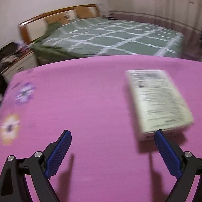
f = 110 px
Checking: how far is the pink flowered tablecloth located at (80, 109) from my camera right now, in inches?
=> 6.6 in
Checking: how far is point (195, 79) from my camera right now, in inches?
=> 7.2 in
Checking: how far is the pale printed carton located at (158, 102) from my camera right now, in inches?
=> 5.1 in
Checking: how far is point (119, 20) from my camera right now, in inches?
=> 74.9 in
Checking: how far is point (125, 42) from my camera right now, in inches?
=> 32.2 in
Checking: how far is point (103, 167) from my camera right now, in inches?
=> 4.4 in
